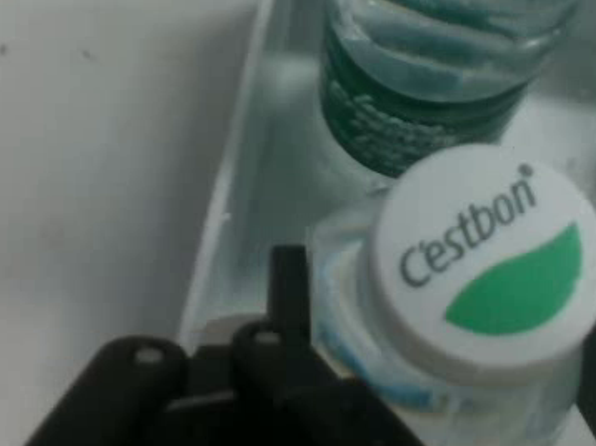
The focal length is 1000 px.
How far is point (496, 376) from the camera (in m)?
0.14
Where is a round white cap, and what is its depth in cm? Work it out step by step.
Position in the image: (486, 248)
Endpoints: (380, 215), (595, 322)
Apparent span = sqrt((595 - 380)^2 + (322 - 215)^2) = 240 px
True span ≈ 3.3 cm
Distance = focal length * true span / apparent span = 1000 * 3.3 / 240 = 13.8 cm
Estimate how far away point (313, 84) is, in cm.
35.2
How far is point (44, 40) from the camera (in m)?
0.36
